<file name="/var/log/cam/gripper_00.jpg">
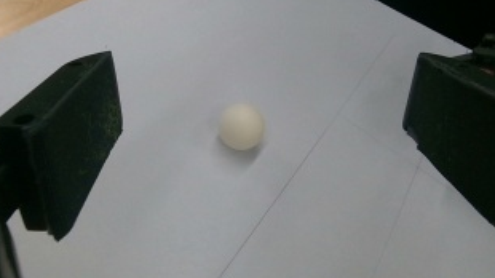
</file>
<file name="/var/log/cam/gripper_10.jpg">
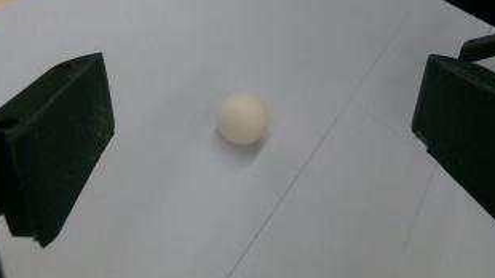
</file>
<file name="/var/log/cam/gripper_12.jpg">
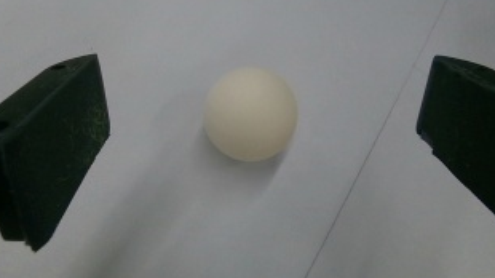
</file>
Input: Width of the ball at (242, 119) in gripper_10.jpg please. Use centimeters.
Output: 3.7
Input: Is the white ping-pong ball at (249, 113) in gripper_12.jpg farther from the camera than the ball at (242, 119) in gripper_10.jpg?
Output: no
